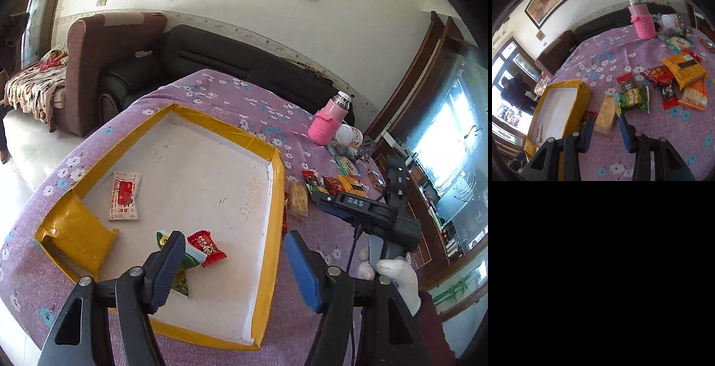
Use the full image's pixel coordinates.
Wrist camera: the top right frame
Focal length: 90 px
(1) Taking depth into account, what's the distance between the green pea packet at (631, 101) and the biscuit bar at (606, 115)? (Unit: mm)
Solution: Around 56 mm.
(2) Need the farther of the biscuit bar at (606, 115) and the green pea packet at (631, 101) from the camera.
Solution: It would be the biscuit bar.
(3) How far is the surface at (643, 52) from where the picture was taken? (Unit: mm)
Solution: It's roughly 205 mm from the lens.
(4) what depth is the surface at (574, 27) at
(Unit: mm)
Solution: The depth is 1268 mm.
(5) Camera-to-surface at (606, 132) range? (Unit: mm)
Solution: 152 mm or so.
(6) Does the surface at (590, 64) or the surface at (593, 153) sit farther from the camera?
Solution: The surface at (590, 64) lies farther out.
